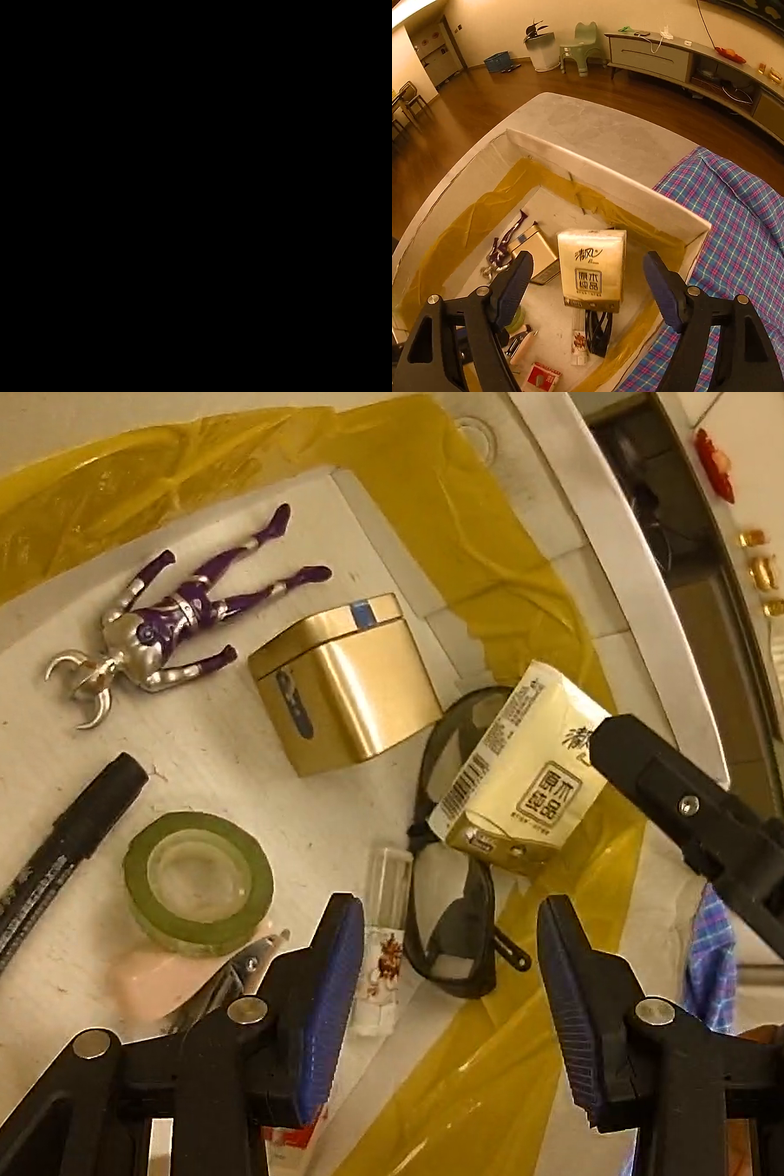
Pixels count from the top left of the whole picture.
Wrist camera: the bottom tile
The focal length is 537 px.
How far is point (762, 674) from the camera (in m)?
1.279
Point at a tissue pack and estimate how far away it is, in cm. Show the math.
Position in the image: (524, 778)
Endpoints: (479, 857), (587, 694)
Span in the image = sqrt((587 - 479)^2 + (857 - 694)^2) = 196 px
Physical span: about 7.6 cm
Distance = focal length * physical span / span in the image = 537 * 7.6 / 196 = 20.8 cm
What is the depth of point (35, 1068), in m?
0.111
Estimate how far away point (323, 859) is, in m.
0.205
